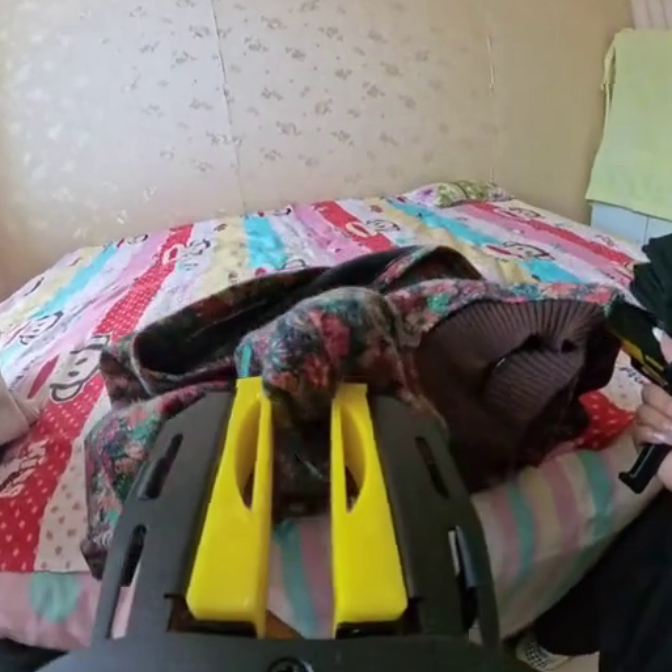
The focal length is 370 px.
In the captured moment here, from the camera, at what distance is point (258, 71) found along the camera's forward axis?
1472 mm

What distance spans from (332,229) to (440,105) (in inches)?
40.81

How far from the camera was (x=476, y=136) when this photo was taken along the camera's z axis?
182.1 centimetres

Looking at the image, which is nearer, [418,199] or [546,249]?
[546,249]

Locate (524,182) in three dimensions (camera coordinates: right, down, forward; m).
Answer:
(1.122, -0.934, 1.992)

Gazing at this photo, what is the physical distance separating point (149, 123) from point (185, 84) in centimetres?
24.2

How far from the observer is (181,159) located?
156.8cm

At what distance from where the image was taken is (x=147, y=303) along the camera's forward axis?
0.823 m

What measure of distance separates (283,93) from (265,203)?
543 millimetres

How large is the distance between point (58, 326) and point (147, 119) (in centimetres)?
119.2

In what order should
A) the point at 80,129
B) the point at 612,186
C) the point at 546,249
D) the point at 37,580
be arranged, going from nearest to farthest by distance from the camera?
the point at 37,580 → the point at 546,249 → the point at 80,129 → the point at 612,186

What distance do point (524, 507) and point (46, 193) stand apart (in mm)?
2154

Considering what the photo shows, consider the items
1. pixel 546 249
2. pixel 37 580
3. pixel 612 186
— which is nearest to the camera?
pixel 37 580

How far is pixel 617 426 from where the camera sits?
0.362m

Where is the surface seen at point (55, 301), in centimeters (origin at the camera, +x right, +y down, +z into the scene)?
(-89.0, -14.0, 98.0)

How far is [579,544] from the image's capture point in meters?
0.291

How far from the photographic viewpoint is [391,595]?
2.30 inches

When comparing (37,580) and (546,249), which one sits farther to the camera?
(546,249)

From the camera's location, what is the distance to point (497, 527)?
0.946ft

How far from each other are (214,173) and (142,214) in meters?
0.403

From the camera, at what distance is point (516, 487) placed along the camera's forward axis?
12.14 inches

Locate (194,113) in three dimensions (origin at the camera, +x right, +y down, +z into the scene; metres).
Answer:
(-0.622, -1.051, 1.489)
